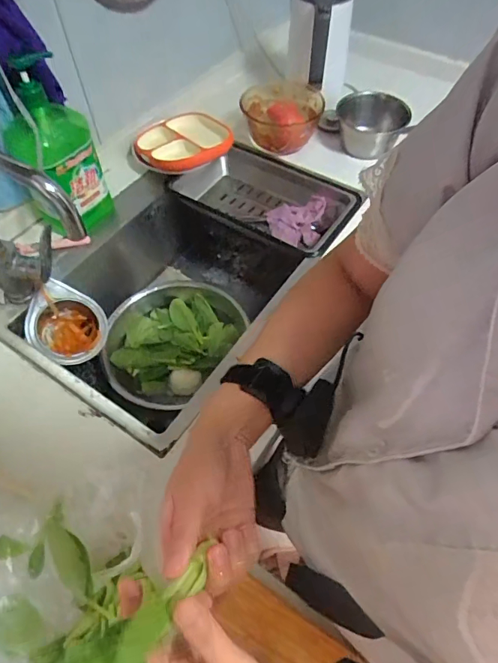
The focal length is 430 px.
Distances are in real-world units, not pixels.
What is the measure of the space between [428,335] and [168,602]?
9.17 inches

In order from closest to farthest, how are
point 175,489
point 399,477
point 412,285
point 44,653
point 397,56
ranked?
1. point 412,285
2. point 399,477
3. point 175,489
4. point 44,653
5. point 397,56

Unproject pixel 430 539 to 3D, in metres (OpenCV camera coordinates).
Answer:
(0.109, 0.125, 0.263)

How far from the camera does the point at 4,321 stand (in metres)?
0.735

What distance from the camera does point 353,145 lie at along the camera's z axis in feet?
3.035

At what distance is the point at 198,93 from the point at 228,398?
876 mm

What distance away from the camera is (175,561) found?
297 mm

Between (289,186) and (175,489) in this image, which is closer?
(175,489)

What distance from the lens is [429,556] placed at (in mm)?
263

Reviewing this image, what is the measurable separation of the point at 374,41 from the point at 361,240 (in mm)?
941

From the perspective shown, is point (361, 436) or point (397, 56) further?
point (397, 56)

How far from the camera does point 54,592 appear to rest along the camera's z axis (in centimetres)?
49.6

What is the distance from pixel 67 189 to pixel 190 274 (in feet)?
1.166

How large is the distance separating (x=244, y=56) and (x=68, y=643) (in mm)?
1217

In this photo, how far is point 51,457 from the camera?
0.610 metres

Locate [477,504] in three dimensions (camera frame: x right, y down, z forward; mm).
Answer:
(118, 89, 225)

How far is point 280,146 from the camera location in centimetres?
91.9

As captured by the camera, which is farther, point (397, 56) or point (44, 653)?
point (397, 56)

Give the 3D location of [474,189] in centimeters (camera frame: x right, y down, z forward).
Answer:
(12.3, -7.7, 23.6)

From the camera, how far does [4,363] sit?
698 millimetres

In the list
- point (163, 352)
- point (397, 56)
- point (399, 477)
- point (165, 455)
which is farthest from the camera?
point (397, 56)

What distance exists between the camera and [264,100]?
3.026ft

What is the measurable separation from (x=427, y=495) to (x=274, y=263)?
80.7 centimetres
